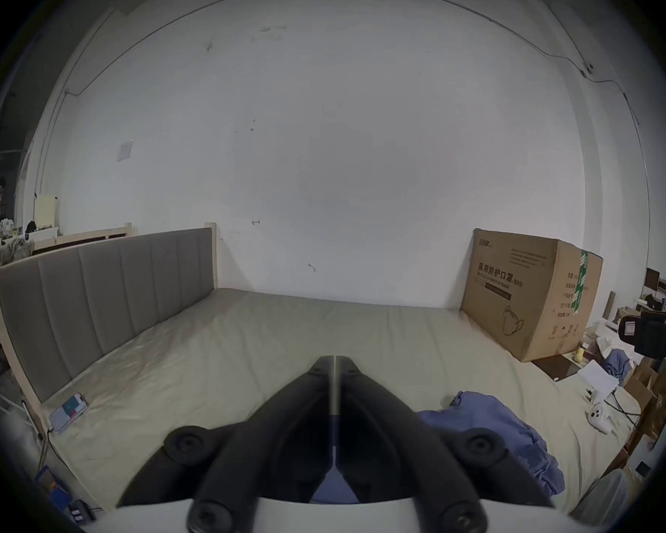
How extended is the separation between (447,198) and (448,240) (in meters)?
0.239

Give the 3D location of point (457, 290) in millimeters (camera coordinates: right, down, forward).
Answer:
(760, 148, 1143)

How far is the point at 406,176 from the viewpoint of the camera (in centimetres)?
102.1

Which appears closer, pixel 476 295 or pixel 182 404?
pixel 182 404

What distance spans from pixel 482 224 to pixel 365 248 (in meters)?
0.746

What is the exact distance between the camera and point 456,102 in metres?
0.891

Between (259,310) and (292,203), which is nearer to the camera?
(259,310)

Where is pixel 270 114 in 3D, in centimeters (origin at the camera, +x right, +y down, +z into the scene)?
(-35.7, -86.1, 97.3)

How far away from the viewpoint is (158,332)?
595 millimetres

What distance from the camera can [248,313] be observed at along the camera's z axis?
883 millimetres

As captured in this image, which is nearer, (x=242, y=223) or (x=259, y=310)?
(x=259, y=310)

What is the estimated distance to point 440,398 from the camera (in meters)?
0.453

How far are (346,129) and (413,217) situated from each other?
23.49 inches

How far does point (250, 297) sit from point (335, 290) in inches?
18.27

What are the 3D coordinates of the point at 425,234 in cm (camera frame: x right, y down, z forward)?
(50.6, -17.4, 108.4)

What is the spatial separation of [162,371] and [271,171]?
1032 mm

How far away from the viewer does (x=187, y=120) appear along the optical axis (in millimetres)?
972

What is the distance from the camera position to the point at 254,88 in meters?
0.931

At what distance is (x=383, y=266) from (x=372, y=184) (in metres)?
0.447

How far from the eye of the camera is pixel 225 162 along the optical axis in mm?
1039

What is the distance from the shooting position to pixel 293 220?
109.9cm
